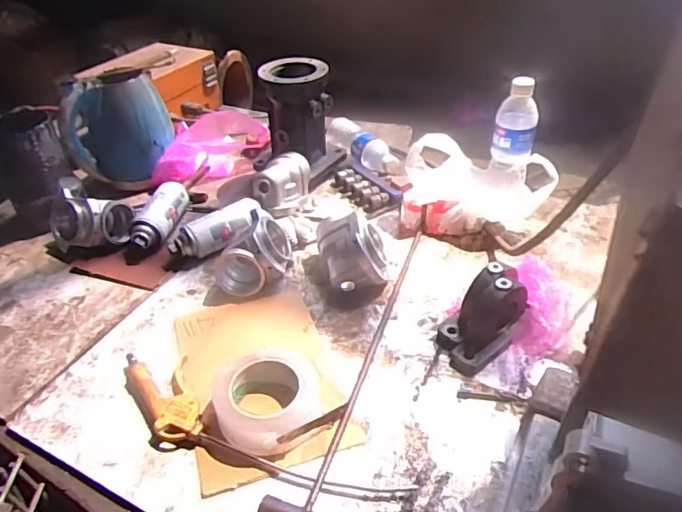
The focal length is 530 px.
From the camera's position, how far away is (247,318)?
0.73 meters

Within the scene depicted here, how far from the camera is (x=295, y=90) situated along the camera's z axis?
3.052 feet

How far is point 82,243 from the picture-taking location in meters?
0.82

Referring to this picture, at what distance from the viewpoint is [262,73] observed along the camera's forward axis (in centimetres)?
95.3

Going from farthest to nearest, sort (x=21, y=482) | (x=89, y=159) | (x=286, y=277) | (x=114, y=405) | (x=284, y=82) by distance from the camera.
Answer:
(x=89, y=159)
(x=284, y=82)
(x=286, y=277)
(x=114, y=405)
(x=21, y=482)

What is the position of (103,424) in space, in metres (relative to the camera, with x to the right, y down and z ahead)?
(-0.277, 0.196, 0.597)

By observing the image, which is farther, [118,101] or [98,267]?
[118,101]

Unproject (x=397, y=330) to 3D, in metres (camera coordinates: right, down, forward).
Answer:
(0.077, 0.101, 0.715)

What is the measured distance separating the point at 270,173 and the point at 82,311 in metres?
0.37

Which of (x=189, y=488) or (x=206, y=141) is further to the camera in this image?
(x=206, y=141)

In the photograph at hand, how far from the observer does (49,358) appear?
0.68 m

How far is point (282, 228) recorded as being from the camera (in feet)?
2.78

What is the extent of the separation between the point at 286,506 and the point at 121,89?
31.97 inches

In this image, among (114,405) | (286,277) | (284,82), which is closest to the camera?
(114,405)

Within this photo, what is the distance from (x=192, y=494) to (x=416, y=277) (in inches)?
17.19

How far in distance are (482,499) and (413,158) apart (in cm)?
53.8

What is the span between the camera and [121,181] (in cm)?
105.4

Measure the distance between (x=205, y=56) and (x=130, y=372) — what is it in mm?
875

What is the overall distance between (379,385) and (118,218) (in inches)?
21.92

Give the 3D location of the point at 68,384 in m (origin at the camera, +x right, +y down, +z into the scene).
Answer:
(-0.346, 0.163, 0.650)

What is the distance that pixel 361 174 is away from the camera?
101.7cm

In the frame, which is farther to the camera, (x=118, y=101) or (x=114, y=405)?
(x=118, y=101)

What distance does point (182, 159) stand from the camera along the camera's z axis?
42.06 inches
